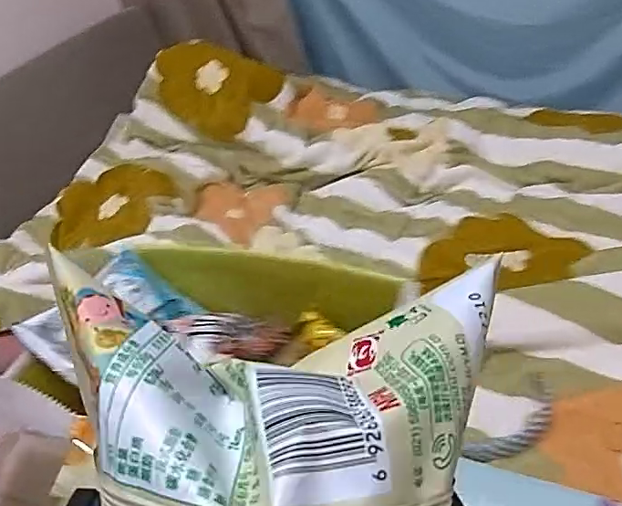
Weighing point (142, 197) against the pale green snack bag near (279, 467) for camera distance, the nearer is the pale green snack bag near (279, 467).
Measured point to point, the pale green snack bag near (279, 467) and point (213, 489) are one centimetre apart.
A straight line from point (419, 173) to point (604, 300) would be forty-six centimetres long.
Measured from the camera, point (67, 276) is eleven centimetres away.
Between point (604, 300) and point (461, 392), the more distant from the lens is point (604, 300).
